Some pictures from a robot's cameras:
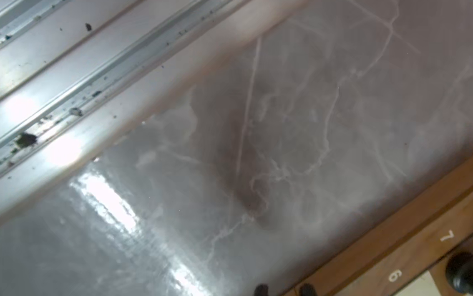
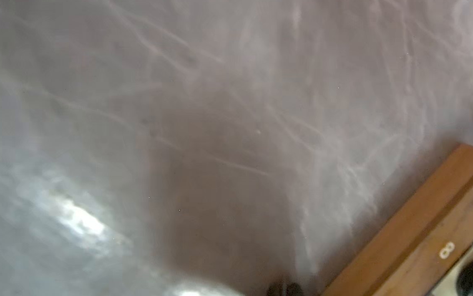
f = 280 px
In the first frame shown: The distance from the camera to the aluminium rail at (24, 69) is 11.7 centimetres.
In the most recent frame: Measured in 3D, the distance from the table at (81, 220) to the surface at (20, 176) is 1.7 centimetres.
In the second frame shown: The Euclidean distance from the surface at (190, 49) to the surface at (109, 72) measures 2.0 centimetres.
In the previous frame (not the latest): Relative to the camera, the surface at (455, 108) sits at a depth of 10.2 centimetres.
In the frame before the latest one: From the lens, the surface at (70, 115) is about 11.0 centimetres away.
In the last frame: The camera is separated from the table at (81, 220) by 8.3 centimetres.
